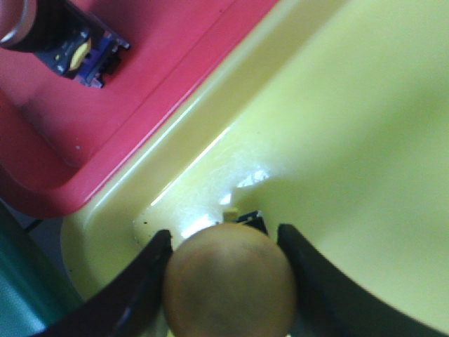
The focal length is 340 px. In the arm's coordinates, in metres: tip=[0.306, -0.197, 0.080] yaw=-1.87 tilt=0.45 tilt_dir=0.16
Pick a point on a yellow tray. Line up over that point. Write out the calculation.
Yellow tray: at (317, 129)
Where the gripper would land: (231, 255)
Offset right in the image: about 0.032 m
Offset up in the image: about 0.049 m
Image right, in the arm's axes = (cos(yaw), sin(yaw)) = (cos(-1.87), sin(-1.87)) = (-0.295, -0.956)
Image up, in the arm's axes = (-sin(yaw), cos(yaw)) = (0.956, -0.295)
Move = offset right * image right + offset up * image up = 0.032 * (-0.295, -0.956) + 0.049 * (0.956, -0.295) = (0.037, -0.045) m
New position = tip + move = (0.306, -0.197) + (0.037, -0.045) = (0.343, -0.242) m
Length of the move = sqrt(0.037^2 + (-0.045)^2) = 0.058 m
Lined up before moving (within 0.02 m)? 0.058 >= 0.02, so no
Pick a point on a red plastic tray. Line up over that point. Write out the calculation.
Red plastic tray: at (69, 133)
Where the gripper would land: (231, 255)
Offset right in the image: about -0.106 m
Offset up in the image: about 0.053 m
Image right, in the arm's axes = (cos(yaw), sin(yaw)) = (cos(-1.87), sin(-1.87)) = (-0.295, -0.956)
Image up, in the arm's axes = (-sin(yaw), cos(yaw)) = (0.956, -0.295)
Move = offset right * image right + offset up * image up = -0.106 * (-0.295, -0.956) + 0.053 * (0.956, -0.295) = (0.082, 0.086) m
New position = tip + move = (0.306, -0.197) + (0.082, 0.086) = (0.388, -0.111) m
Length of the move = sqrt(0.082^2 + 0.086^2) = 0.119 m
Lined up before moving (within 0.02 m)? 0.119 >= 0.02, so no
